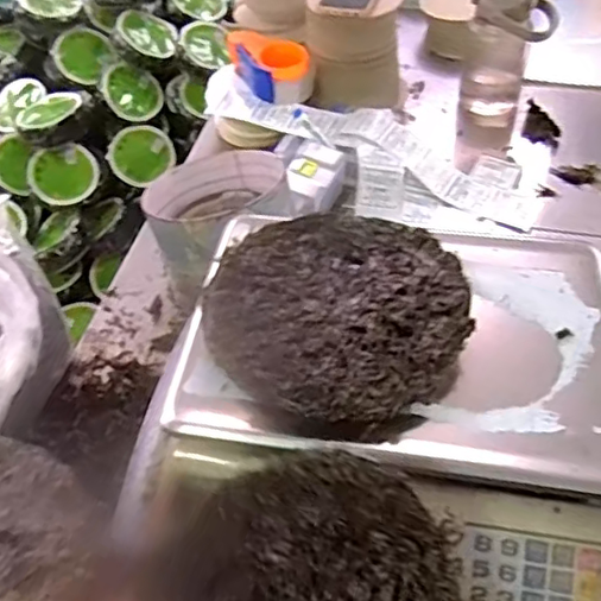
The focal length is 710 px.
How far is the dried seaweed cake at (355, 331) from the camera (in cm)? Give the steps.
Edges: (203, 320), (475, 320)
Physical size ≈ 21.1 cm
Size in pixels = 475 − 203 = 272 px
Distance from the camera = focal length × physical size / size in pixels = 710 × 21.1 / 272 = 55.1 cm
